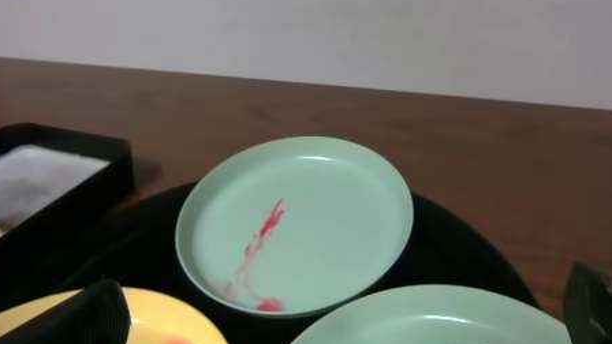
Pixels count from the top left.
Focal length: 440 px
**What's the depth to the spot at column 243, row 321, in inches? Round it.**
12 in

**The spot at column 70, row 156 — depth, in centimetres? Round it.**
49 cm

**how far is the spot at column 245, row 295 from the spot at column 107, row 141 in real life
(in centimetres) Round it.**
25 cm

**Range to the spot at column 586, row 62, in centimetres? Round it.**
51 cm

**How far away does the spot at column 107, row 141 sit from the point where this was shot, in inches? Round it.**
18 in

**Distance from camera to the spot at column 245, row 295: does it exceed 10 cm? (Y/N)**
Y

